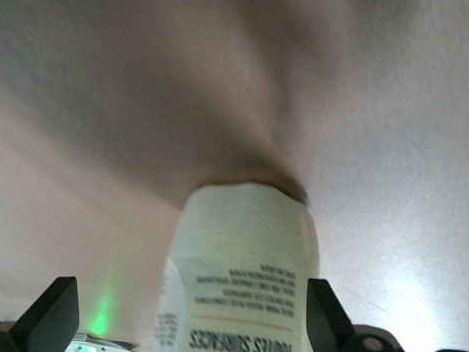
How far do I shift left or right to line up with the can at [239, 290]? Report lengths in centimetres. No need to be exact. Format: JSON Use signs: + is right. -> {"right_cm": 2}
